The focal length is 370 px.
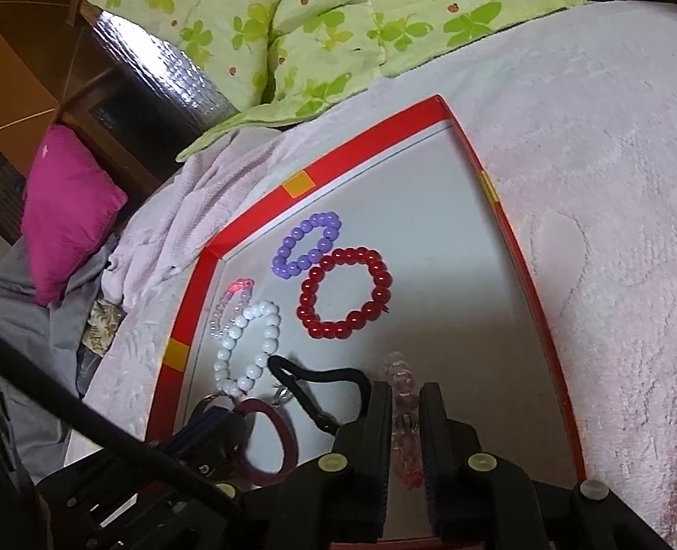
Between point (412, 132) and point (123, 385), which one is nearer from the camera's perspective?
point (412, 132)

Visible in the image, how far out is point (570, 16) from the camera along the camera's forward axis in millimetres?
296

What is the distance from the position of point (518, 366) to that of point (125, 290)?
696mm

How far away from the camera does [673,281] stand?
101 mm

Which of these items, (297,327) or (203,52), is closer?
(297,327)

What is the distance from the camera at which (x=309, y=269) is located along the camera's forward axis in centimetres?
24.5

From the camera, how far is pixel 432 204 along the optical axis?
21.0 centimetres

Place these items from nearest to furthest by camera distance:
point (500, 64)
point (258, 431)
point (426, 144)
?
point (258, 431)
point (426, 144)
point (500, 64)

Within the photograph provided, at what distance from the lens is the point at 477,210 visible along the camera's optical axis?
0.185 meters

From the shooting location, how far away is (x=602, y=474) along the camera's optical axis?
0.083 meters

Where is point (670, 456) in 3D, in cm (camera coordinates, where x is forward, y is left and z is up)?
(7.0, -10.6, -5.9)

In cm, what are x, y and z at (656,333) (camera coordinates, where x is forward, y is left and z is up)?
(9.7, -11.9, -2.1)

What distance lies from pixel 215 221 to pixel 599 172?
0.483 metres

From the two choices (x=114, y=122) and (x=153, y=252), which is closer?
(x=153, y=252)

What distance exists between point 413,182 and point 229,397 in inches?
7.30

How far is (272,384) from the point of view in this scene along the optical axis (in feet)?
0.669

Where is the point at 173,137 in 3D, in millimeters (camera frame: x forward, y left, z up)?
(959, 506, 410)

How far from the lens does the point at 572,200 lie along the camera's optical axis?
0.154 meters

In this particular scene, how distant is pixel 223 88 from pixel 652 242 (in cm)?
85.3

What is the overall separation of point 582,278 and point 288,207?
248 mm

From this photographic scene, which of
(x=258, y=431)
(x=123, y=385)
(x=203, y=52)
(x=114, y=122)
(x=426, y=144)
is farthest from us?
(x=114, y=122)

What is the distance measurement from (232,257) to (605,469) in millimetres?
336

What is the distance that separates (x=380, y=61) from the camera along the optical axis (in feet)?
1.617
